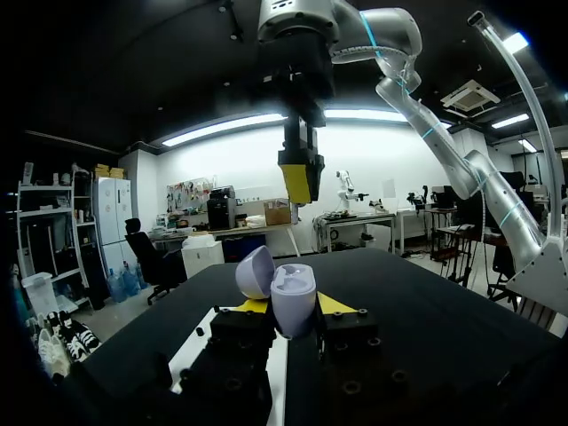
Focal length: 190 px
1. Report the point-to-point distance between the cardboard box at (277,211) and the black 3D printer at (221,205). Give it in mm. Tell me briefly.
Estimated: 860 mm.
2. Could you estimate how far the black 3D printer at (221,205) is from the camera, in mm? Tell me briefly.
2583 mm, roughly.
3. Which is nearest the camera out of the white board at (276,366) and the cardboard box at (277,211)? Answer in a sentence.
That's the white board.
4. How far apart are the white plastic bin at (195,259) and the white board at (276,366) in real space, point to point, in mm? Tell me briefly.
Best guess: 2182 mm.
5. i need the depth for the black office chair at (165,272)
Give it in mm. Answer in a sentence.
Its depth is about 1776 mm.
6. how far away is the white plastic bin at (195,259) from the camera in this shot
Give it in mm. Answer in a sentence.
It's 1986 mm away.
